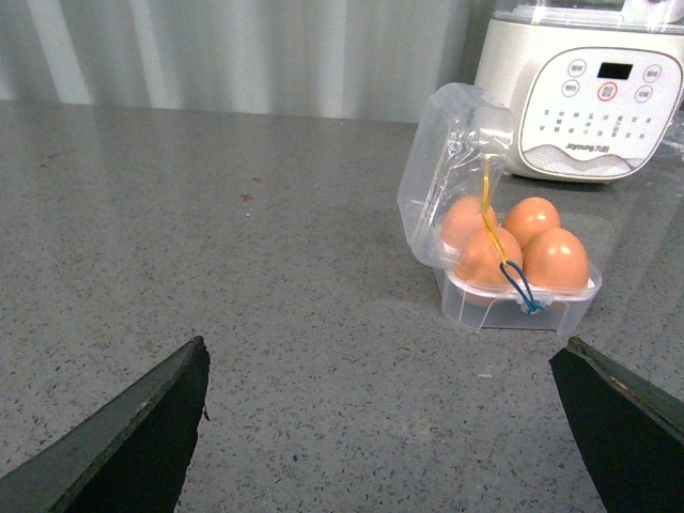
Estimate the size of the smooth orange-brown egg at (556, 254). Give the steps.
True span ≈ 3.9 cm
Opposite edges: (556, 228), (556, 289)
Span in pixels = 289 − 228 = 61 px
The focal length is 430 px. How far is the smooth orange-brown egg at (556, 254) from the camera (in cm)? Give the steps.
Depth = focal length × true span ÷ span in pixels = 430 × 3.9 ÷ 61 = 27.5 cm
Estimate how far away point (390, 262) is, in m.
0.336
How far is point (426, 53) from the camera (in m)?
0.664
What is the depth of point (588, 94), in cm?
42.8
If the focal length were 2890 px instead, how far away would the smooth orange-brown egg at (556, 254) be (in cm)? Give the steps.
Depth = focal length × true span ÷ span in pixels = 2890 × 3.9 ÷ 61 = 184.8 cm
